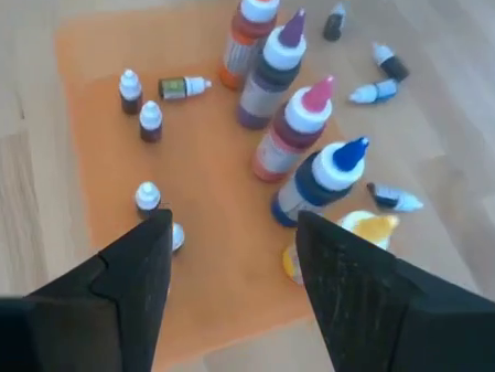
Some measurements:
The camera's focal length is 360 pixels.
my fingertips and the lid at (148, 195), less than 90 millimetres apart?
No
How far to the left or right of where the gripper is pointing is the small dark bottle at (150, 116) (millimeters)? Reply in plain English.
I need to move sideways to line up with the small dark bottle at (150, 116), and the move is 50 millimetres to the left.
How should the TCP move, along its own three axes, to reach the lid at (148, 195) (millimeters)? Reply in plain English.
The TCP reaches the lid at (148, 195) after a tool-frame translation of 47 millimetres to the left, 47 millimetres down and 133 millimetres forward.
